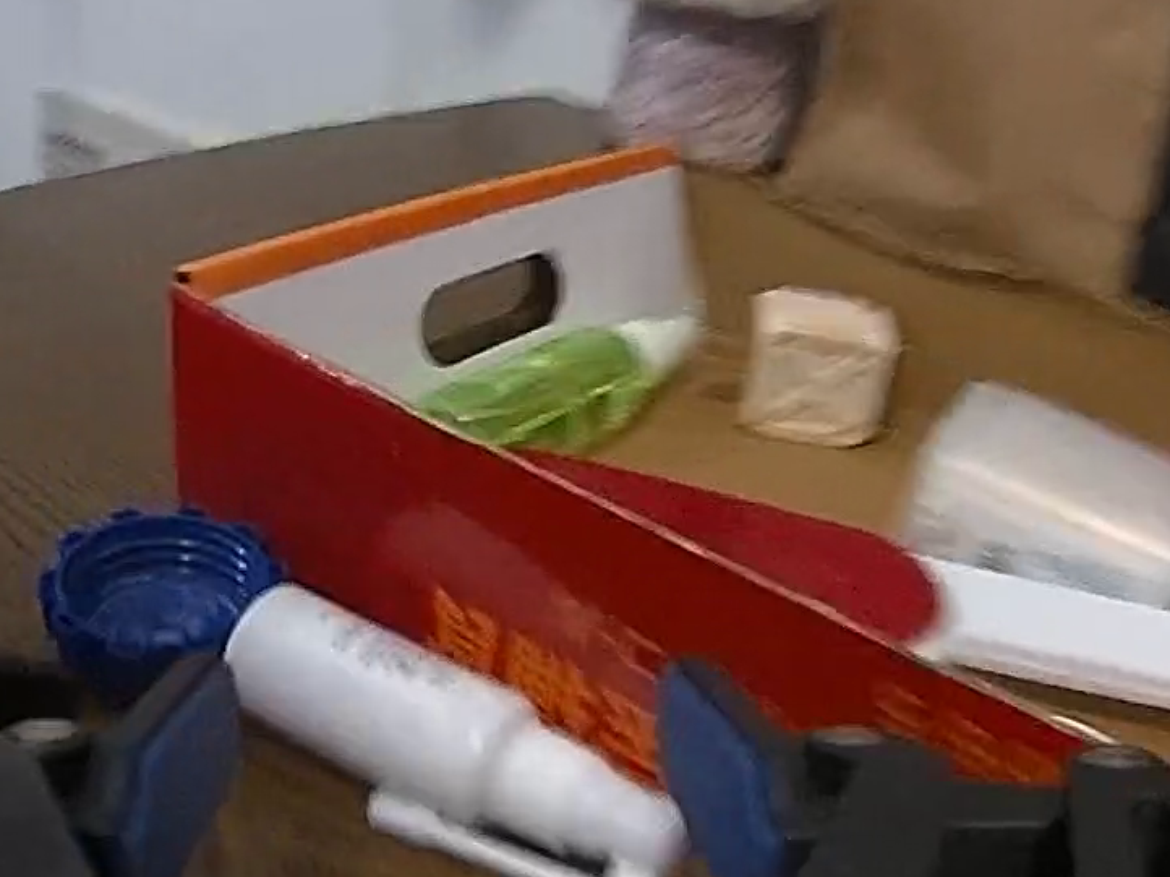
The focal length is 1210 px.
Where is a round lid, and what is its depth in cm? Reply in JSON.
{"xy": [136, 589], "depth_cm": 25.9}
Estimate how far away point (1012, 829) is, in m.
0.083
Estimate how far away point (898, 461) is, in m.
0.379
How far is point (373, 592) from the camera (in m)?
0.259
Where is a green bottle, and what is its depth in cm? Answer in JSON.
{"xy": [569, 391], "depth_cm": 35.8}
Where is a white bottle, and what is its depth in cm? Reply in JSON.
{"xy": [451, 751], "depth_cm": 21.7}
